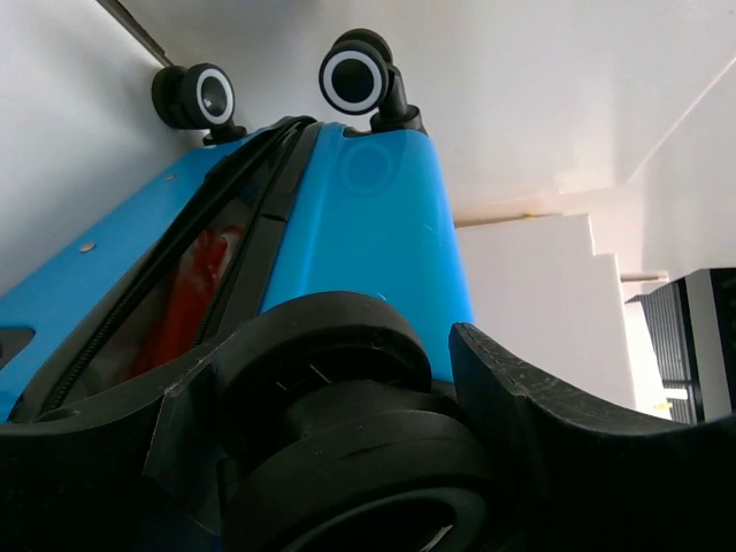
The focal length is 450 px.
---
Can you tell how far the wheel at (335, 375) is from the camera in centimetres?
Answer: Somewhere near 10.8 cm.
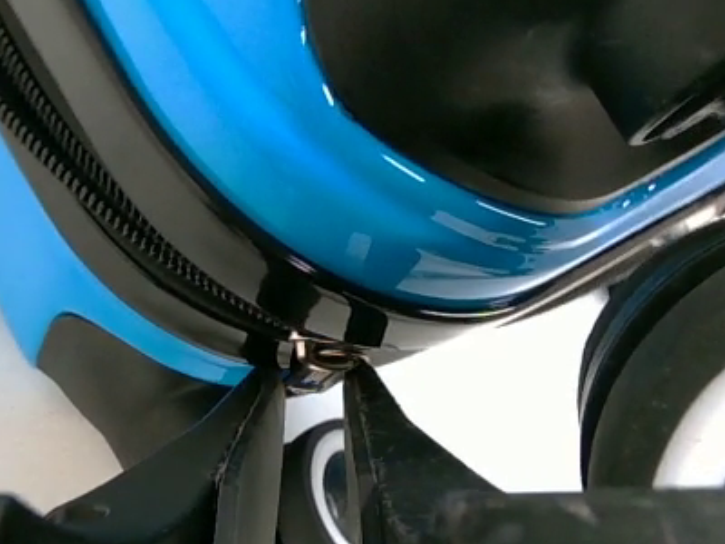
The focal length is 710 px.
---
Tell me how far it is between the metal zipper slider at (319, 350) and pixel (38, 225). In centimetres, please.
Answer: 7.5 cm or so.
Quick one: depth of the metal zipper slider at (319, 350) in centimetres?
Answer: Roughly 13.0 cm from the viewpoint.
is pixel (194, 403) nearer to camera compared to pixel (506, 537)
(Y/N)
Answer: N.
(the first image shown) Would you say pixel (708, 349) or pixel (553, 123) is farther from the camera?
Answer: Pixel (708, 349).
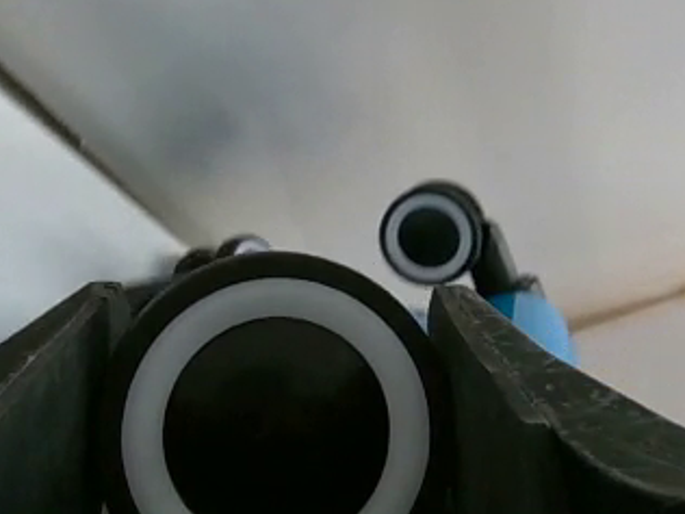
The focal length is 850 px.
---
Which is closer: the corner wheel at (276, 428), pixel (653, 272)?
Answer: Pretty sure it's the corner wheel at (276, 428).
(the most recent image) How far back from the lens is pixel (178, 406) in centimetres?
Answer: The camera is 12.1 cm from pixel (178, 406).
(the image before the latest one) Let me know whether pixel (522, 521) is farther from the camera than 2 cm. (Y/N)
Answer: Y.
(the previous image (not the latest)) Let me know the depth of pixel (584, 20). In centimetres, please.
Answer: Estimated at 7.7 cm.
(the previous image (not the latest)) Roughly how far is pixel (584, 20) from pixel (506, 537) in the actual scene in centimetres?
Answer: roughly 6.2 cm
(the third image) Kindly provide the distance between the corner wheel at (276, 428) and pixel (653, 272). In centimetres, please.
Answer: It's about 79.9 cm.
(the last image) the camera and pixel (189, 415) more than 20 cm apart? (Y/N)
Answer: N.
